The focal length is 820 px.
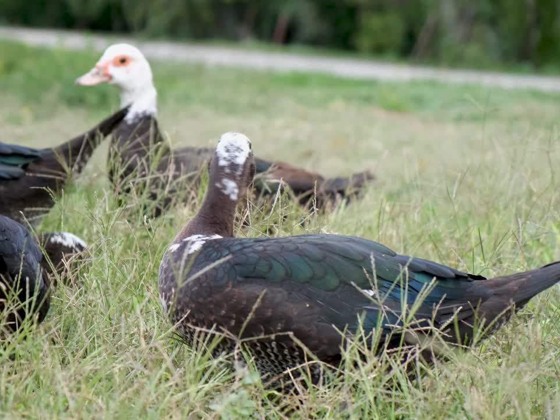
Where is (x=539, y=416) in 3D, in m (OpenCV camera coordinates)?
(0.80, 0.63, 2.52)

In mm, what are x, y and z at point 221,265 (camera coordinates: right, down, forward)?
(-188, 181, 2666)

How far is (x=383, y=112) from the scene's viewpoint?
376 inches

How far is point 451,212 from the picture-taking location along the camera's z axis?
4.24 meters

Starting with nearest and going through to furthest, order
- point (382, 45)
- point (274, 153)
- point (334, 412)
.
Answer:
point (334, 412) < point (274, 153) < point (382, 45)

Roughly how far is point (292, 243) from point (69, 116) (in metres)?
6.12

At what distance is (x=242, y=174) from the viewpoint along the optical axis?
3053 millimetres

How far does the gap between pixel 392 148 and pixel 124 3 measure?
13874 millimetres

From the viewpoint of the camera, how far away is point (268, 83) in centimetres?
1182

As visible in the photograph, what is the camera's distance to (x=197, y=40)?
808 inches

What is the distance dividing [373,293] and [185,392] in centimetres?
70

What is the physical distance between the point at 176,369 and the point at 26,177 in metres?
1.97

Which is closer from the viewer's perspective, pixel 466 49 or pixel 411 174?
pixel 411 174

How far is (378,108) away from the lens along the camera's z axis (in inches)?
384

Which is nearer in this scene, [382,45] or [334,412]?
[334,412]

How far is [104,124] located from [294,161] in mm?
2515

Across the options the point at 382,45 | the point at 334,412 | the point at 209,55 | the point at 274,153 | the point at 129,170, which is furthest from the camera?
the point at 382,45

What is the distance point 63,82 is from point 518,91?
19.4 ft

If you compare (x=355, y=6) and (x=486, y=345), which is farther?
(x=355, y=6)

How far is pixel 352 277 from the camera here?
265 centimetres

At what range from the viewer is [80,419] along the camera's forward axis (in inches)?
87.6

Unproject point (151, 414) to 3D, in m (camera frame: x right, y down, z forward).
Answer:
(-0.36, 0.57, 2.28)

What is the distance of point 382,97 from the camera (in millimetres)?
10173
